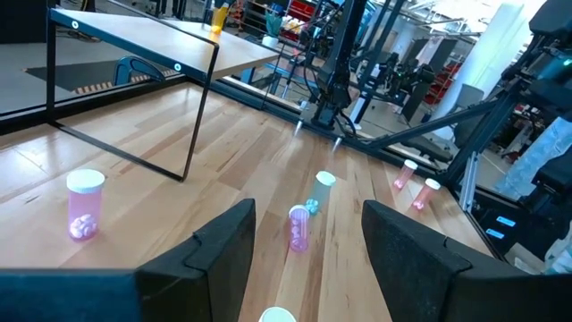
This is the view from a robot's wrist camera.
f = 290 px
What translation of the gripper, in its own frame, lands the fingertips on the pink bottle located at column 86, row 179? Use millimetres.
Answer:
Left by 178 millimetres, down by 38 millimetres, forward by 122 millimetres.
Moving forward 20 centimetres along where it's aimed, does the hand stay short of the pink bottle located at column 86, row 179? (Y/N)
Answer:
N.
